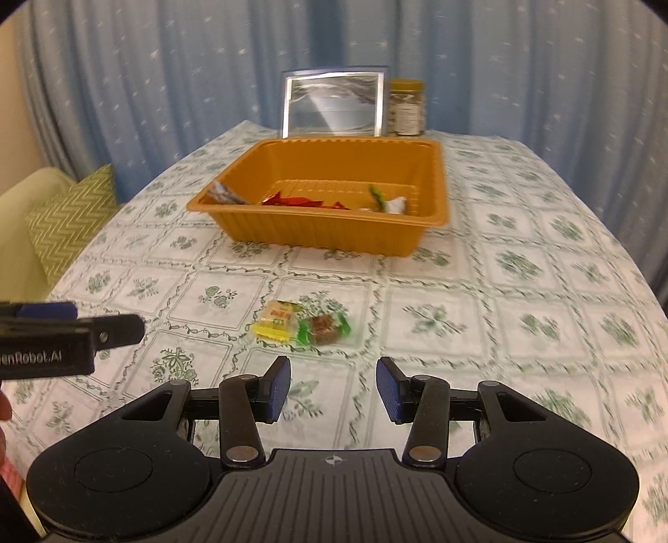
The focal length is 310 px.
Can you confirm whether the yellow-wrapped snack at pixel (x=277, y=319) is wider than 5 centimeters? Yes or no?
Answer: No
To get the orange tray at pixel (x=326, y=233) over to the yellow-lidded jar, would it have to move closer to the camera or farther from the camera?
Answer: farther
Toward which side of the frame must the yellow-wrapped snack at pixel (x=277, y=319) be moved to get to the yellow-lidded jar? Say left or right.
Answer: right
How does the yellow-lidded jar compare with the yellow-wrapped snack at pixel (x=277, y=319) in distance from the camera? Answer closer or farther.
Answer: farther
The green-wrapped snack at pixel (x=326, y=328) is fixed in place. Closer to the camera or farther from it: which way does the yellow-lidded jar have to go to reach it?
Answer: closer
